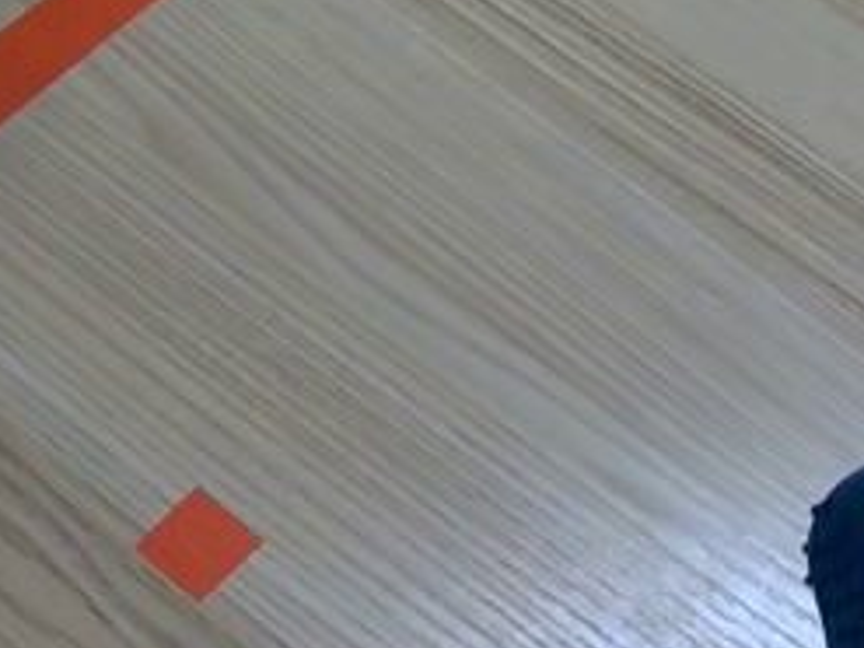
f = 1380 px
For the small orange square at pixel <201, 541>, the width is 20 mm.
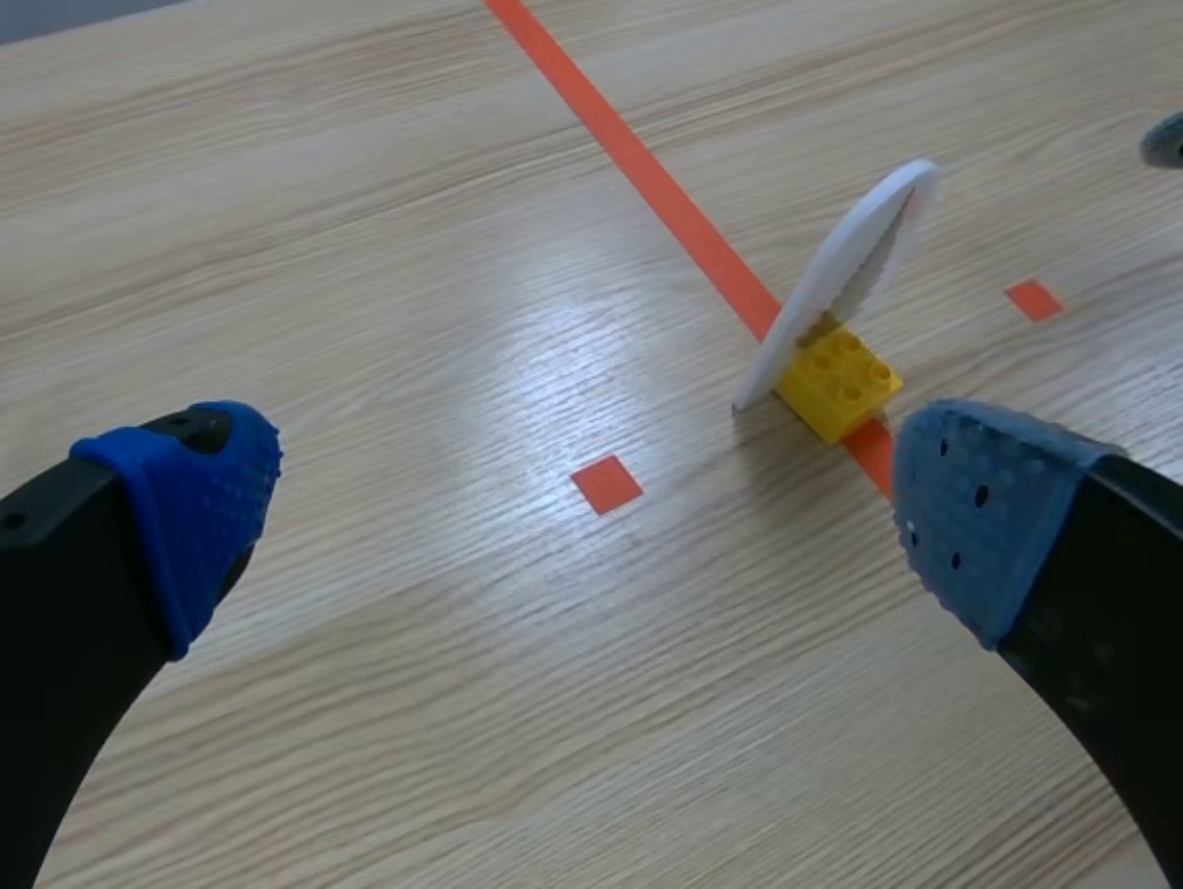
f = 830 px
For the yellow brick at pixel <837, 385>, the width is 36 mm.
